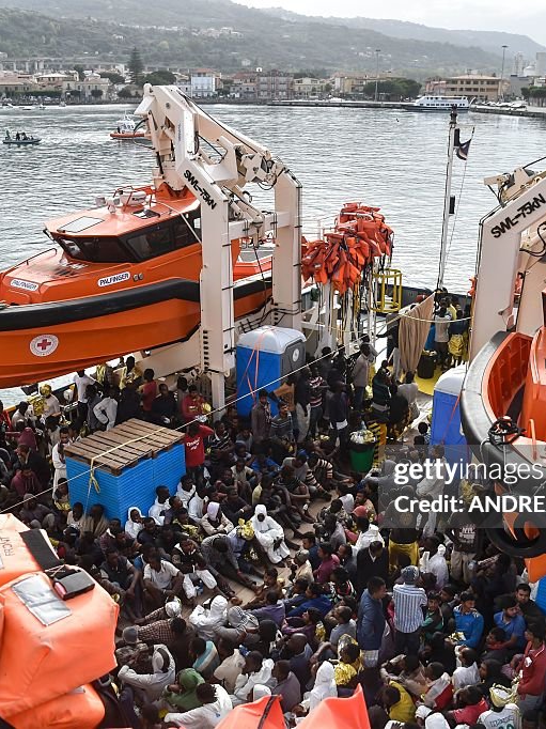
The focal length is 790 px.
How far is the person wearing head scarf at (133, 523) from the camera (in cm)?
785.5
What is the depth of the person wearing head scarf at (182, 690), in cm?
552.7
